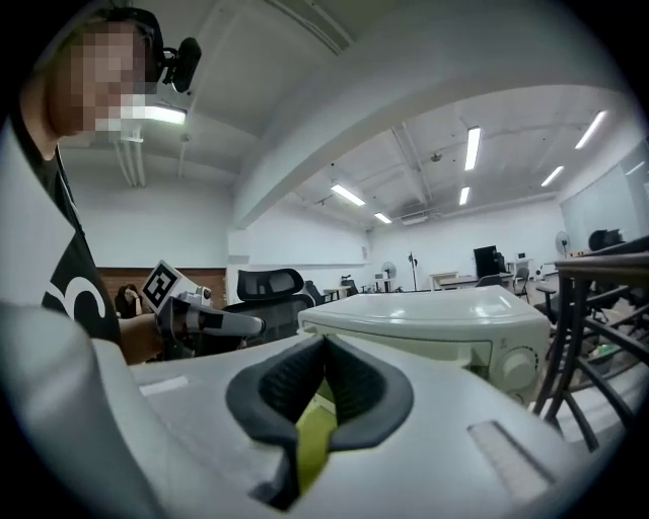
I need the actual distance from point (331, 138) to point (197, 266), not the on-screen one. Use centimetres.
282.1 centimetres
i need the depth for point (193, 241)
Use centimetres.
222.5 centimetres
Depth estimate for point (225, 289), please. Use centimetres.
258.9 centimetres
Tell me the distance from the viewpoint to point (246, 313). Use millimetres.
616 millimetres
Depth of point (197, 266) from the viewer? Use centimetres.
223.0 centimetres
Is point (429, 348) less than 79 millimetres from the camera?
no
